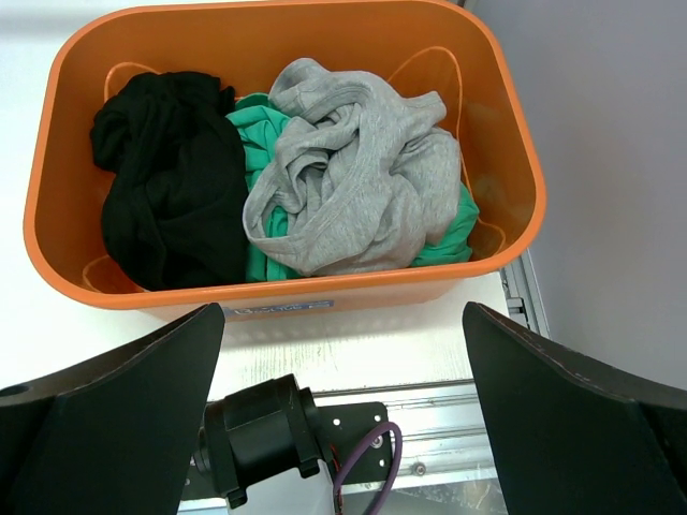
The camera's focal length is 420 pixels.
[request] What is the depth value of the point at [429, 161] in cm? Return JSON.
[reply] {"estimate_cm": 35.4}
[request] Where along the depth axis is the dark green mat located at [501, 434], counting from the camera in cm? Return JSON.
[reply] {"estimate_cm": null}
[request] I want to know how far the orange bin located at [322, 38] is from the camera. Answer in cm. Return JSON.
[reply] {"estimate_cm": 41.1}
